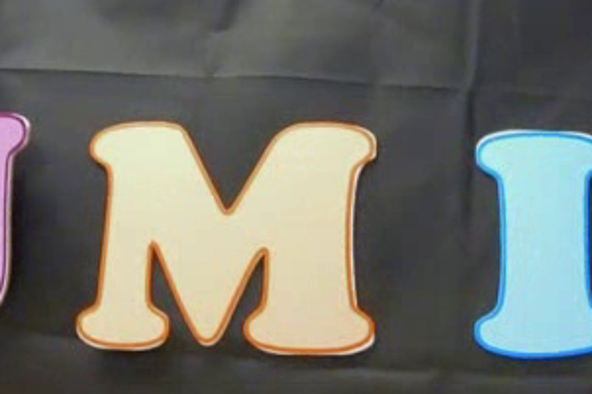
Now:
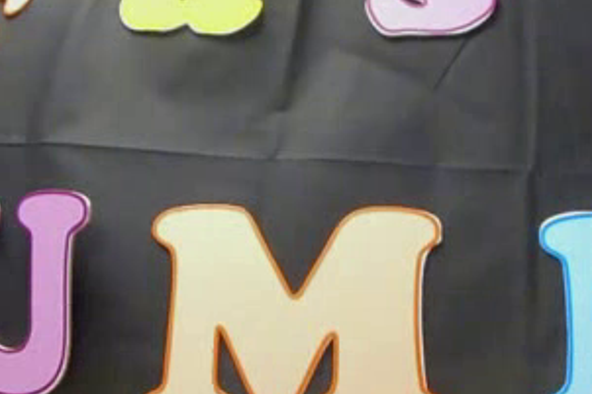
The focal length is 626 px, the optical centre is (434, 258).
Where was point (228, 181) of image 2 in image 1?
[166, 99]
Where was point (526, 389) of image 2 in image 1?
[457, 308]
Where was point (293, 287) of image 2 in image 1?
[226, 202]
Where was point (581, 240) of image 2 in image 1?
[518, 158]
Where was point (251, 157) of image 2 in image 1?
[190, 76]
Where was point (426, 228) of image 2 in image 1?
[361, 143]
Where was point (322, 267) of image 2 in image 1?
[255, 182]
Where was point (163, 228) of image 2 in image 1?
[100, 146]
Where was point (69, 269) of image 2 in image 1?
[9, 190]
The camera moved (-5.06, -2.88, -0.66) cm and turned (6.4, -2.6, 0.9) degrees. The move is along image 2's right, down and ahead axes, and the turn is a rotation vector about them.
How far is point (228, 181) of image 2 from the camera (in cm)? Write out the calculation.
Same point in image 1: (166, 99)
Lens distortion: too large to triangulate
Estimated depth ≈ 79.1 cm
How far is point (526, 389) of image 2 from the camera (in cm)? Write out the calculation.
Same point in image 1: (457, 308)
Lens distortion: too large to triangulate
Estimated depth ≈ 77.0 cm
